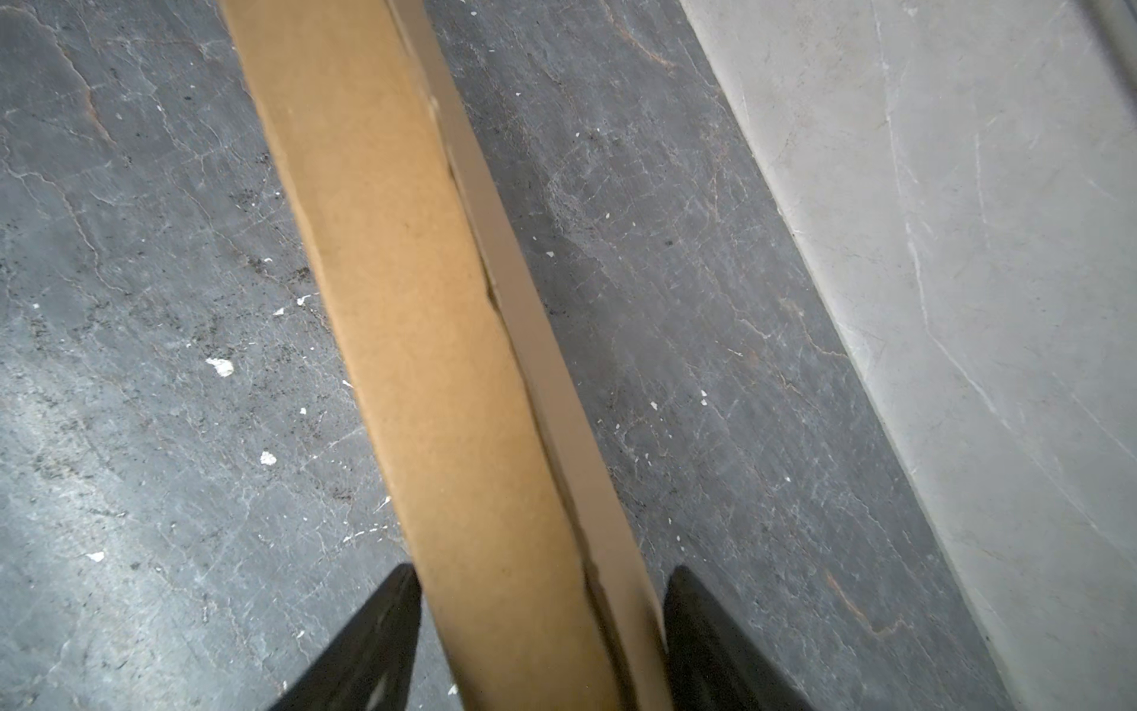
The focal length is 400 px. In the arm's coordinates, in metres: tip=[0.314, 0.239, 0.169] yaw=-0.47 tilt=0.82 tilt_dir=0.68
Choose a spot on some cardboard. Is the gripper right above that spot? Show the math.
Cardboard: pixel (542, 603)
Spot straight below the gripper: (539, 585)
Offset right in the image ≈ -0.006 m
Offset up in the image ≈ 0.000 m
Image right, in the arm's axes = (cos(yaw), sin(yaw)) = (cos(-0.47), sin(-0.47)) = (0.892, -0.453)
Image up, in the arm's axes = (-sin(yaw), cos(yaw)) = (0.453, 0.892)
Move = offset right · image right + offset up · image up = -0.006 · (0.892, -0.453) + 0.000 · (0.453, 0.892) = (-0.005, 0.003) m
New position = tip + move = (0.314, 0.239) + (-0.005, 0.003) = (0.309, 0.242) m
Distance to move = √((-0.005)² + 0.003²) = 0.006 m
Lined up (within 0.02 m)? 0.006 < 0.02, so yes
